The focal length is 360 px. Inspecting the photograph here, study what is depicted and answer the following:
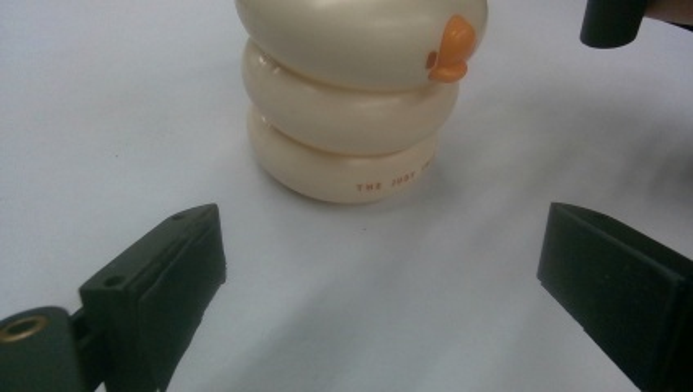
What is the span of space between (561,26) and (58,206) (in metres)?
0.480

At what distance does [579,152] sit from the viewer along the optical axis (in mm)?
241

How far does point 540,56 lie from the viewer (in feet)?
1.103

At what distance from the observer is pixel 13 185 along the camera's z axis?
164 millimetres

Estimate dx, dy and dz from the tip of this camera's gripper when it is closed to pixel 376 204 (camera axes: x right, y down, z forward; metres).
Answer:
(0.006, -0.003, 0.073)

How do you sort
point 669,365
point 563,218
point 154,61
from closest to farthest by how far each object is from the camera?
point 669,365 → point 563,218 → point 154,61

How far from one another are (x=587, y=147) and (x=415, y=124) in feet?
0.565

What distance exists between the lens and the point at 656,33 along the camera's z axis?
0.417m

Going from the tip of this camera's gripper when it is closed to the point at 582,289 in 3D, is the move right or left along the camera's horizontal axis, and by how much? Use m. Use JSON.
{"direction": "right", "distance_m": 0.044}

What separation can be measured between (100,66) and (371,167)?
8.06 inches

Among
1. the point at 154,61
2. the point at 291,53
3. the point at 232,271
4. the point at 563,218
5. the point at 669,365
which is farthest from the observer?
the point at 154,61

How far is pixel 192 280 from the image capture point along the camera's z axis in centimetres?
7.4

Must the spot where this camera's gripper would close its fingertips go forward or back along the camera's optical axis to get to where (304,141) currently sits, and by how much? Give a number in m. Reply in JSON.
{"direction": "forward", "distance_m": 0.035}

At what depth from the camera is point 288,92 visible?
137 millimetres

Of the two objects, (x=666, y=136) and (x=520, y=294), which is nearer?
(x=520, y=294)

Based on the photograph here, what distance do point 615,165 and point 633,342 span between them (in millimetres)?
216

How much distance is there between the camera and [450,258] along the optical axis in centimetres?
17.0

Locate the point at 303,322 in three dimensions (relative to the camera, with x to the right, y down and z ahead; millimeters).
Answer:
(-17, 50, 141)

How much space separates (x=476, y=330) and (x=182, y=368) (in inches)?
4.53

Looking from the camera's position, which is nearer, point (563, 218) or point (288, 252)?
point (563, 218)

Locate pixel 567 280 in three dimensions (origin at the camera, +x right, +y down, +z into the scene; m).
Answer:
(0.053, 0.020, 0.084)

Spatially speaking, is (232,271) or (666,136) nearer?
(232,271)

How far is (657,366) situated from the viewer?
6.3 cm

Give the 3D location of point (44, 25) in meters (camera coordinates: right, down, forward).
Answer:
(-0.220, -0.125, 0.257)

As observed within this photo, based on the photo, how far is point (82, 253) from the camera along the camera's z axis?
0.483 feet

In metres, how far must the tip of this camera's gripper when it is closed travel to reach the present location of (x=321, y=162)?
0.052

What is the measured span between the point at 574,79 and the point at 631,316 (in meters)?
0.315
